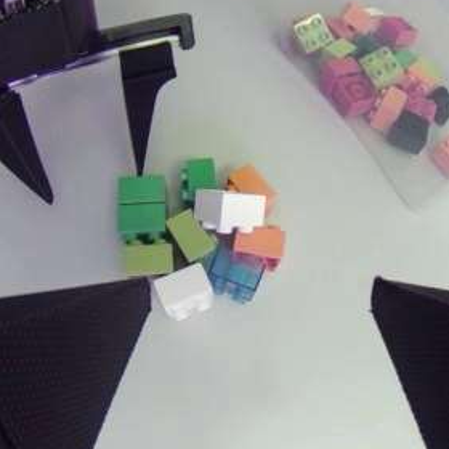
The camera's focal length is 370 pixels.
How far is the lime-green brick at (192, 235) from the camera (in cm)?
23.9
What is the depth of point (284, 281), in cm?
25.0
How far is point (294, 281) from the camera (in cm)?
25.1
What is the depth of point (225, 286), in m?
0.221
